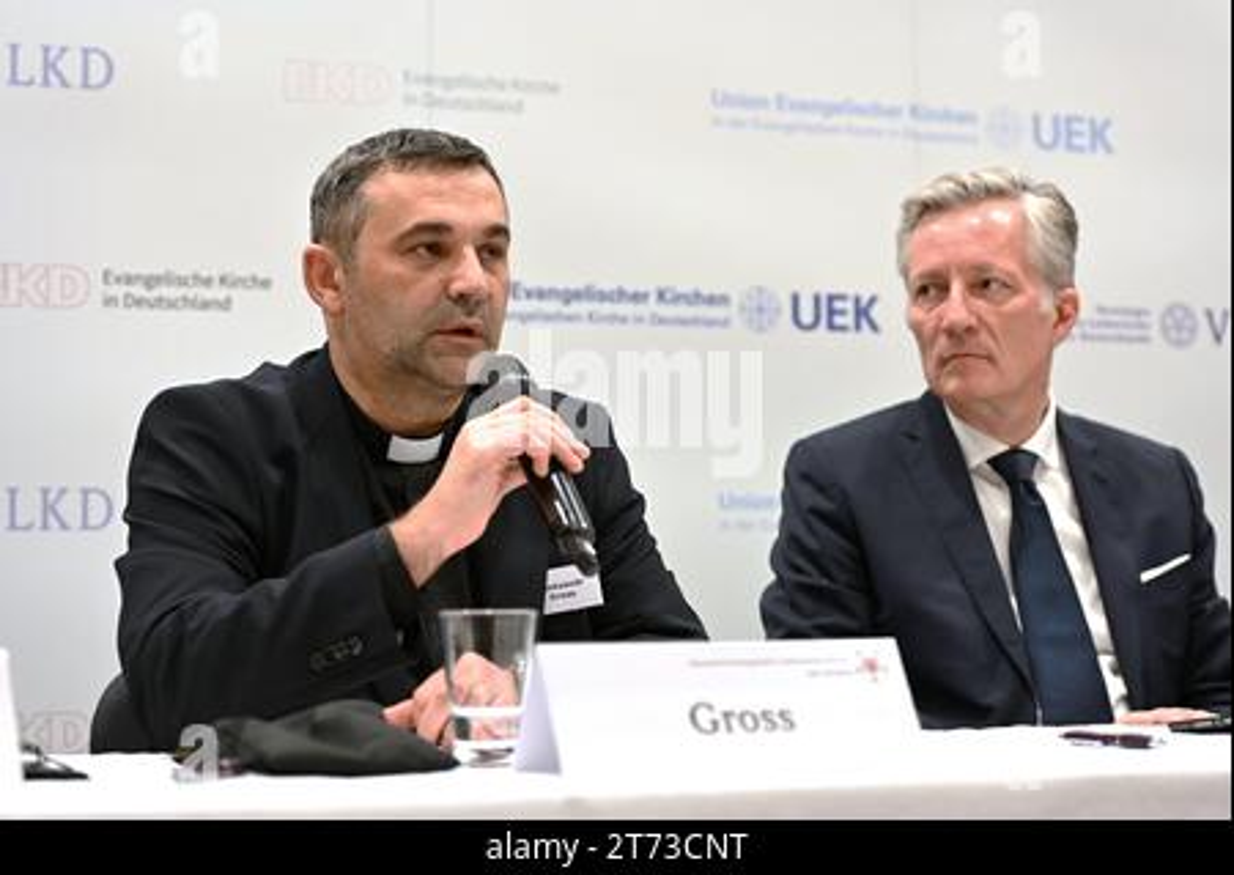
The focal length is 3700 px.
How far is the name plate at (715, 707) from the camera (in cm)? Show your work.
Edges: (522, 715), (915, 710)
Physical size ~ 27.2 cm
Apparent size = sqrt((915 - 522)**2 + (715 - 710)**2) = 393 px
Depth = focal length * physical size / apparent size = 3700 * 27.2 / 393 = 256.1 cm
